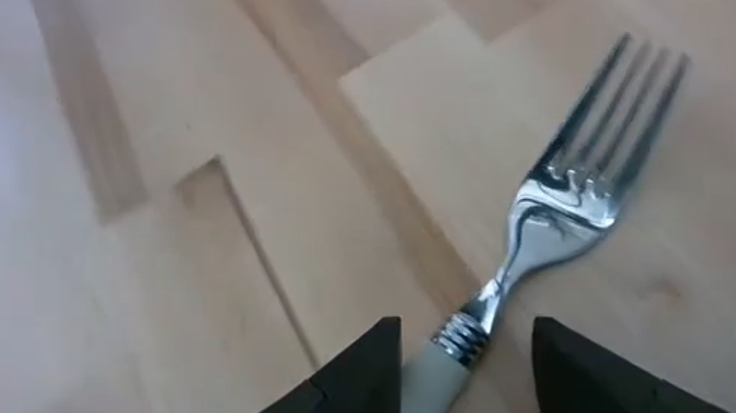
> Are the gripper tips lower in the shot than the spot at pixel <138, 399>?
No.
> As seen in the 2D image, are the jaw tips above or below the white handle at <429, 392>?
The jaw tips appear above the white handle at <429, 392> in the 2D image.
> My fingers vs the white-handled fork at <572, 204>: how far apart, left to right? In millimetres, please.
Should be 24 mm right.
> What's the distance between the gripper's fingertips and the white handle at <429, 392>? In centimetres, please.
Roughly 1.5 cm.
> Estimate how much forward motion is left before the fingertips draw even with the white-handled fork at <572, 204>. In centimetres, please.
1.5 cm along the approach axis.
